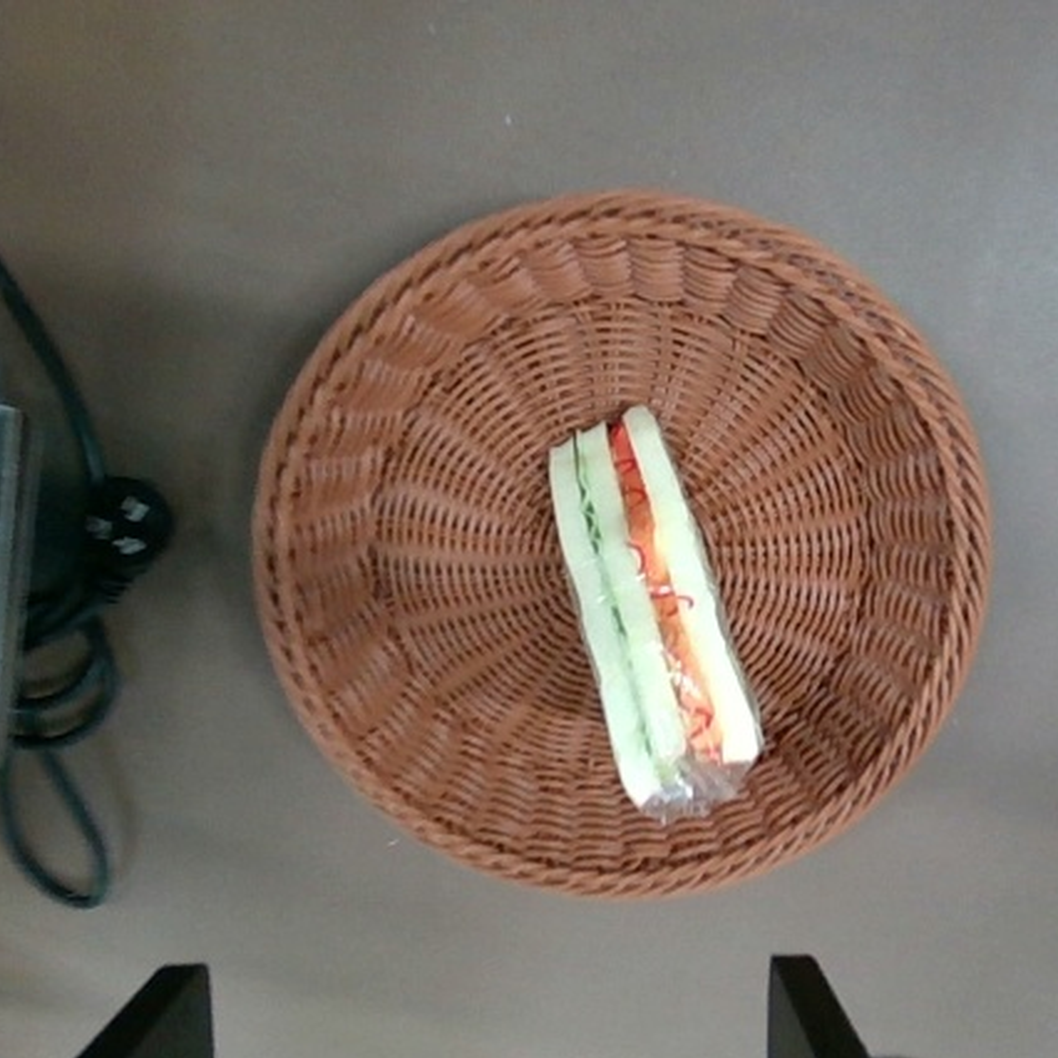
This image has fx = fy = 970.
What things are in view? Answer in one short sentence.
There is a woven basket, a wrapped sandwich, a dark cable with a plug, part of a grey object at the left edge, and two dark gripper fingers at the bottom.
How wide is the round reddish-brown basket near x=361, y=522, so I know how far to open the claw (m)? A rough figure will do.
0.29 metres or so.
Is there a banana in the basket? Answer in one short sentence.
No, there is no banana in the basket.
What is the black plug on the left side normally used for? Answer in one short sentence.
It is normally used to connect an electrical device to a power outlet.
